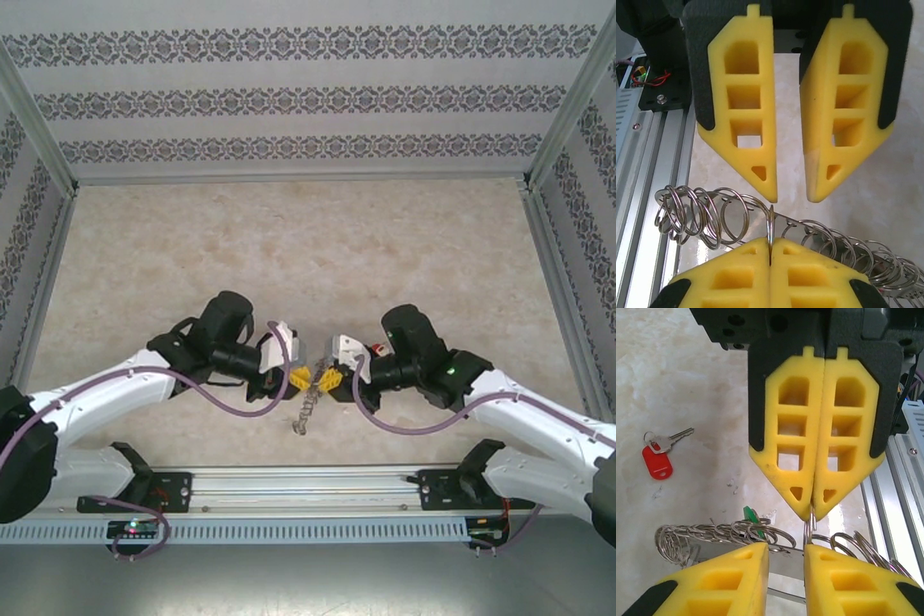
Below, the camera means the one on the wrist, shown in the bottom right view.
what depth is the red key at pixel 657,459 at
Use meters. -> about 0.277 meters
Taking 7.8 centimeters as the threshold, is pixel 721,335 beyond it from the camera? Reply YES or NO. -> YES
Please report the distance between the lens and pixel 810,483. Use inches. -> about 3.8 inches
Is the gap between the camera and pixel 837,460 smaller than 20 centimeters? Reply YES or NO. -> YES
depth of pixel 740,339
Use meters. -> about 0.116 meters
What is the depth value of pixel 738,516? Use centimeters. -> about 25.1 centimeters
